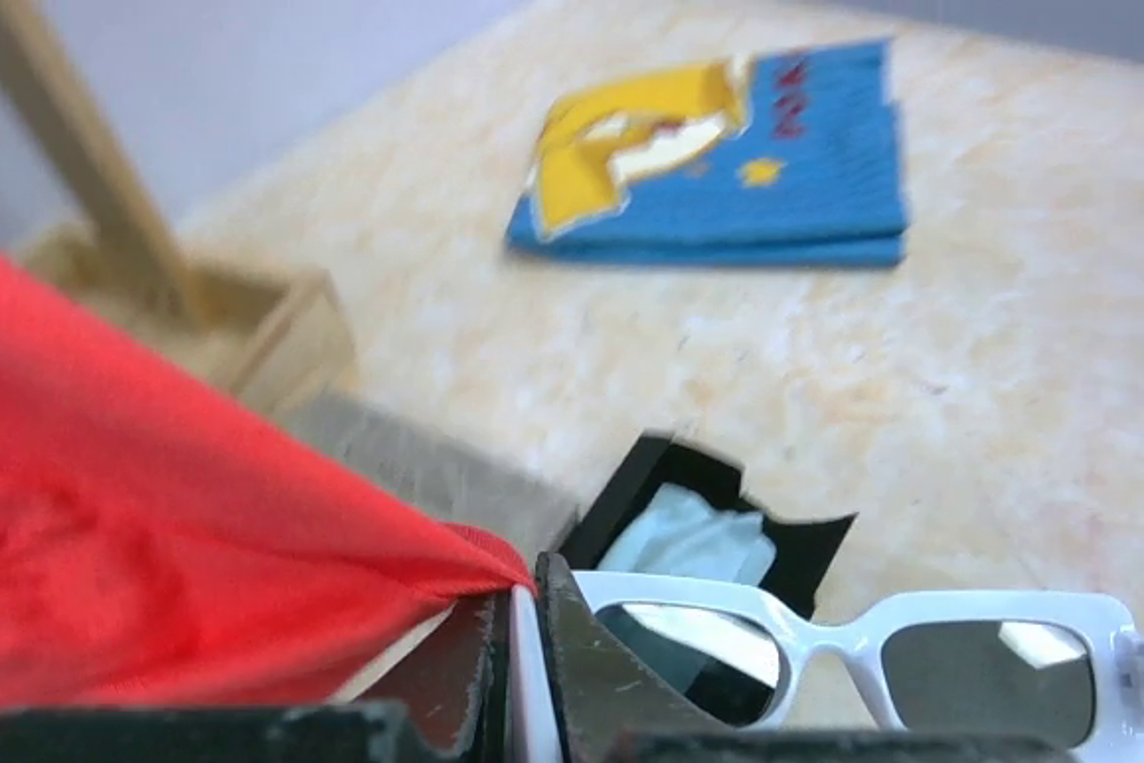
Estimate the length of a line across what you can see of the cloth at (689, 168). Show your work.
True size ≈ 23.0 cm
Edges: (527, 182), (898, 151)
Size in pixels = √((898 - 527)² + (182 - 151)²) = 372 px
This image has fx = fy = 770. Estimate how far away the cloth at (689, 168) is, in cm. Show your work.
Depth = focal length × true size / size in pixels = 770 × 23.0 / 372 = 47.6 cm
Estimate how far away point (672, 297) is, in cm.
45.7
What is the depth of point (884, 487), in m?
0.360
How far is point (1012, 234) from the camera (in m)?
0.452
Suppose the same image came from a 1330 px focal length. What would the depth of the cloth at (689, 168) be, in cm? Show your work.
Depth = focal length × true size / size in pixels = 1330 × 23.0 / 372 = 82.2 cm
